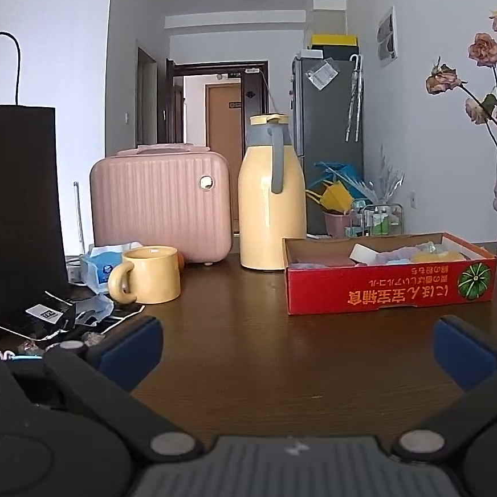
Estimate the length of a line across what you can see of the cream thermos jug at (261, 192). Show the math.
Physical span ≈ 13.8 cm
Edges: (237, 194), (304, 191)
Span in pixels = sqrt((304 - 237)^2 + (194 - 191)^2) = 67 px
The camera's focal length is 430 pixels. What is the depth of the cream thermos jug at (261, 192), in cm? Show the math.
Distance = focal length * physical span / span in pixels = 430 * 13.8 / 67 = 88.6 cm
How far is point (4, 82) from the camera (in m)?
2.68
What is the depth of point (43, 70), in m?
2.72
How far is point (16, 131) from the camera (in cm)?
52.7
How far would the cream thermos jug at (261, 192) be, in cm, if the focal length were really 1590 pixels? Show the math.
Distance = focal length * physical span / span in pixels = 1590 * 13.8 / 67 = 327.5 cm
